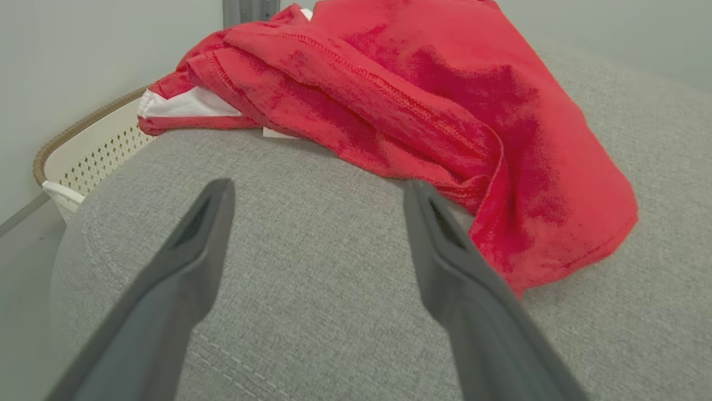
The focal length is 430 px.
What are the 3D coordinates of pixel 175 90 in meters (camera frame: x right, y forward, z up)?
(-0.119, 0.267, 0.073)

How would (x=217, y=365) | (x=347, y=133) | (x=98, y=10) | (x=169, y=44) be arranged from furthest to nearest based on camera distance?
1. (x=169, y=44)
2. (x=98, y=10)
3. (x=347, y=133)
4. (x=217, y=365)

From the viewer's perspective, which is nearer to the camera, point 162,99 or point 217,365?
point 217,365

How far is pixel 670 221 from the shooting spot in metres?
0.252

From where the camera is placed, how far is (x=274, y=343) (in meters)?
0.173

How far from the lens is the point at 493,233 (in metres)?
0.214

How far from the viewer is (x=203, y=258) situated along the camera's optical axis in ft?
0.268

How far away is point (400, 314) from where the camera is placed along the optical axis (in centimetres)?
18.8

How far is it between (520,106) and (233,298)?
0.525ft

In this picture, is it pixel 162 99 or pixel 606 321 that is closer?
pixel 606 321

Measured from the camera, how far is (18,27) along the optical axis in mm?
374

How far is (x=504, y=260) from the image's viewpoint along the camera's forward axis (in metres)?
0.204

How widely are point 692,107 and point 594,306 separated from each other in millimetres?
267

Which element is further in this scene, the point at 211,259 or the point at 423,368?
the point at 423,368

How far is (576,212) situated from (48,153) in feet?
1.659

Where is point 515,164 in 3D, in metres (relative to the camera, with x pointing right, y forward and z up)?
(0.076, 0.214, 0.017)

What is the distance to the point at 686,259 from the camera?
0.234m

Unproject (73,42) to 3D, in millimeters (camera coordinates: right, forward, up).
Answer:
(-325, 445, 182)

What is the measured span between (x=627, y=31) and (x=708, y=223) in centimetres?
55.2

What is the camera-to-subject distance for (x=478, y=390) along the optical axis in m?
0.074

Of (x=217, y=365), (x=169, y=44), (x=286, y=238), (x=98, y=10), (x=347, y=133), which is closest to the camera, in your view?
(x=217, y=365)

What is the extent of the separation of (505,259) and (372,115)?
96 mm

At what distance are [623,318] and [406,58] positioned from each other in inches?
6.32
